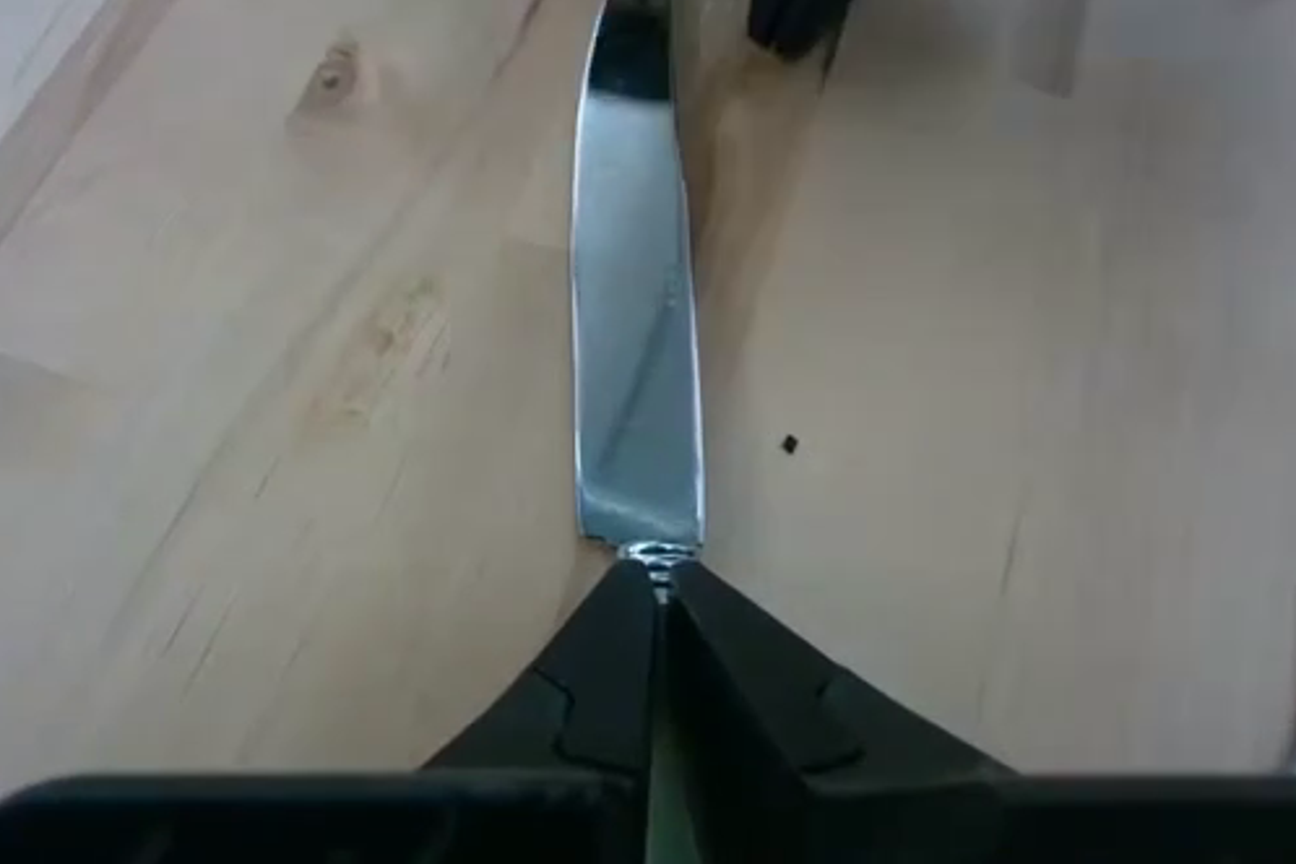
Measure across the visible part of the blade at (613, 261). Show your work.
Real size ≈ 1.8 cm
Edge pixels: (570, 263), (688, 260)
Size in pixels = √((688 - 570)² + (263 - 260)²) = 118 px
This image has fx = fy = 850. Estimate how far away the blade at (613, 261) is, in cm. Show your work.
Distance from the camera = focal length × real size / size in pixels = 850 × 1.8 / 118 = 13.0 cm
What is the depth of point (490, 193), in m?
0.140
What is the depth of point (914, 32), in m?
0.153
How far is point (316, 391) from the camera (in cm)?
12.8
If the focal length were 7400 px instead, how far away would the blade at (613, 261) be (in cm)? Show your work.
Distance from the camera = focal length × real size / size in pixels = 7400 × 1.8 / 118 = 112.9 cm
